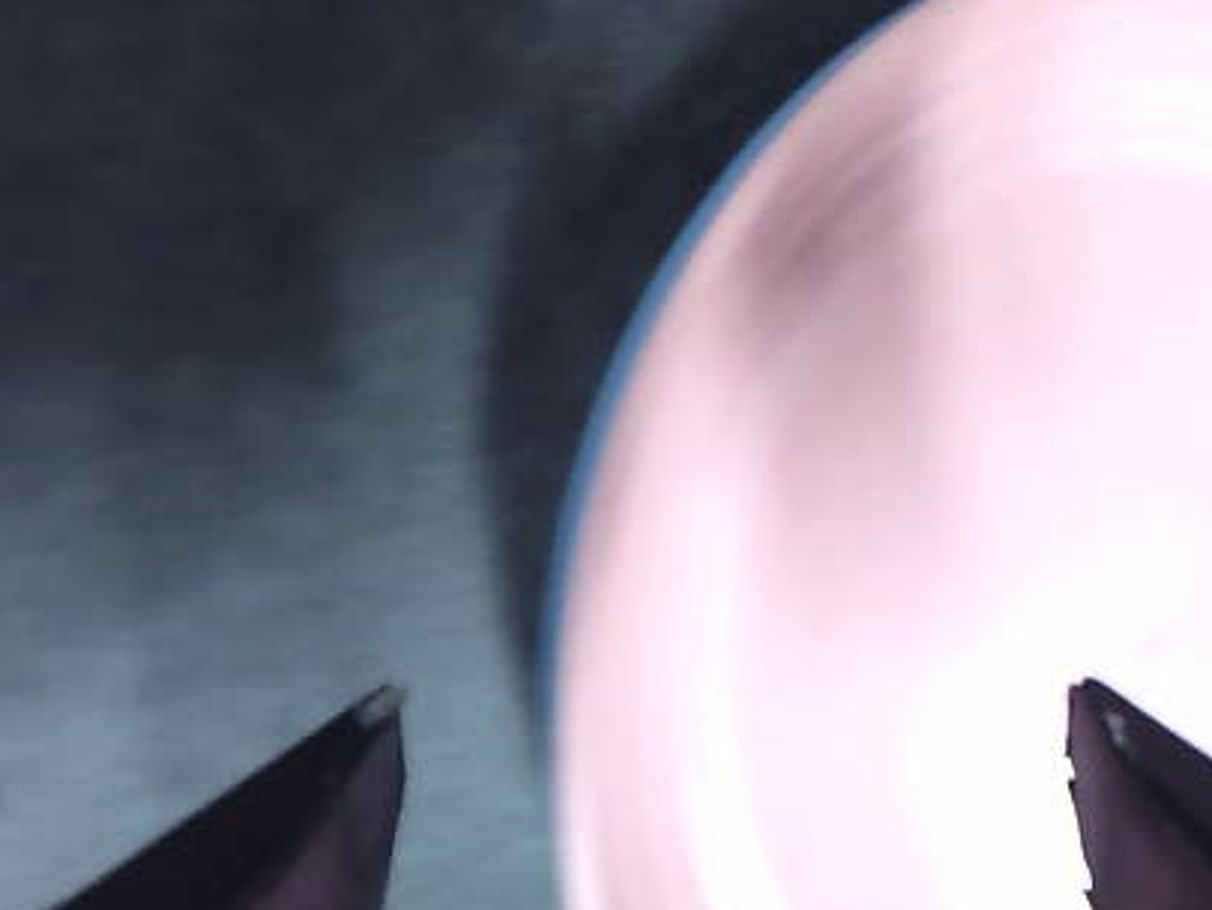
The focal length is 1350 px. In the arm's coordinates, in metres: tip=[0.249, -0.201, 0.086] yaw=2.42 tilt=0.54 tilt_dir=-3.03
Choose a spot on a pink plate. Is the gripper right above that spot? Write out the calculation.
Pink plate: at (1171, 327)
Going straight down, the gripper lands at: (619, 662)
Offset right in the image ≈ 0.093 m
Offset up in the image ≈ 0.043 m
Image right, in the arm's axes = (cos(yaw), sin(yaw)) = (cos(2.42), sin(2.42)) = (-0.751, 0.661)
Image up, in the arm's axes = (-sin(yaw), cos(yaw)) = (-0.661, -0.751)
Move = offset right × image right + offset up × image up = 0.093 × (-0.751, 0.661) + 0.043 × (-0.661, -0.751) = (-0.098, 0.029) m
Goal = tip + move = (0.249, -0.201) + (-0.098, 0.029) = (0.151, -0.172) m
Distance to move = √((-0.098)² + 0.029²) = 0.102 m
Lined up (within 0.02 m)? 0.102 ≥ 0.02, so no
